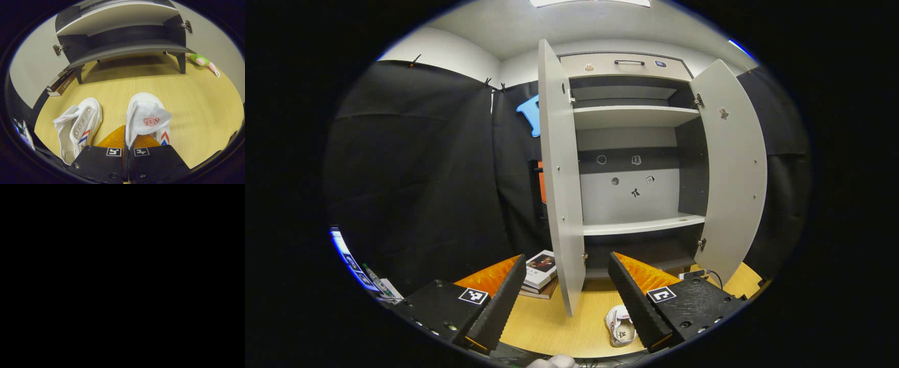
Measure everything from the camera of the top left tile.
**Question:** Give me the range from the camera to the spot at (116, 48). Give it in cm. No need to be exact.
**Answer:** Roughly 26 cm.

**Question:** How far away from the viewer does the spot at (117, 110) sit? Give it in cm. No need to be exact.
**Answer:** Roughly 22 cm.

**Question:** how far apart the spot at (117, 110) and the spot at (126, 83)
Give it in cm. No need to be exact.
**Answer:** Roughly 12 cm.

